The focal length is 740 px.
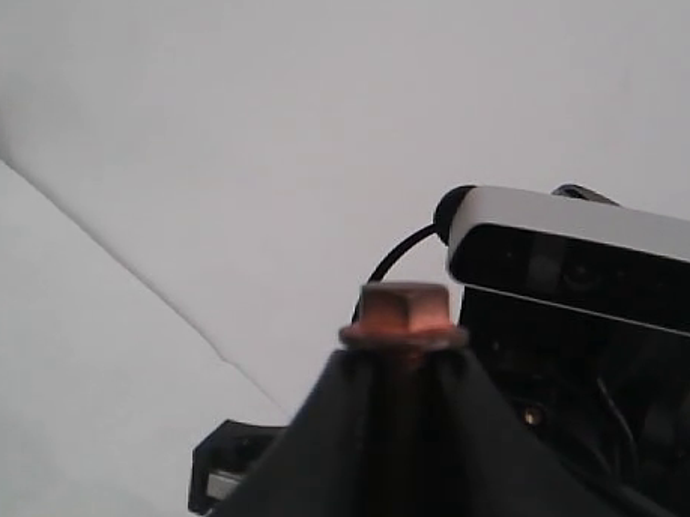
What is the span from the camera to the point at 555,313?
0.644 ft

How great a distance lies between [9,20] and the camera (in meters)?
0.741

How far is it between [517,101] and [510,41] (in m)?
0.053

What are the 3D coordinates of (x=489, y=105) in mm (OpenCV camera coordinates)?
(130, -137, 654)

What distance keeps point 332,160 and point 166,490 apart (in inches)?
12.36

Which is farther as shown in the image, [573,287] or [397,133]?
[397,133]

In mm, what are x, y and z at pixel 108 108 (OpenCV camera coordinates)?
(-230, -147, 739)

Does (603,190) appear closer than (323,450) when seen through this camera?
No

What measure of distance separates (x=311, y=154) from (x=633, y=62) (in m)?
0.301

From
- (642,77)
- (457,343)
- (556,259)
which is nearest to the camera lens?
(457,343)

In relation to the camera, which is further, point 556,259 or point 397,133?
point 397,133

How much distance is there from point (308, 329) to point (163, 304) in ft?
0.494

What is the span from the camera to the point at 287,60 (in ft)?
2.251

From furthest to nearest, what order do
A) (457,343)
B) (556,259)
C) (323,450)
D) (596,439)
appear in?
(596,439) > (556,259) > (457,343) > (323,450)

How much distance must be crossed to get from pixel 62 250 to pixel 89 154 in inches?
3.94

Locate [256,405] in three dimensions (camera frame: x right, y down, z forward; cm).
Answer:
(-8.6, 14.3, 74.8)

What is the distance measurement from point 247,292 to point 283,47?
9.54 inches

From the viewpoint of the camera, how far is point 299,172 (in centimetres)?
70.9

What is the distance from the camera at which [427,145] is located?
674 mm

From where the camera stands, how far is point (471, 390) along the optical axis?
99 mm

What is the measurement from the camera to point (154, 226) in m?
0.757

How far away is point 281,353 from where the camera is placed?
2.487 ft

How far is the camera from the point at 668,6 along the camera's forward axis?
602 mm
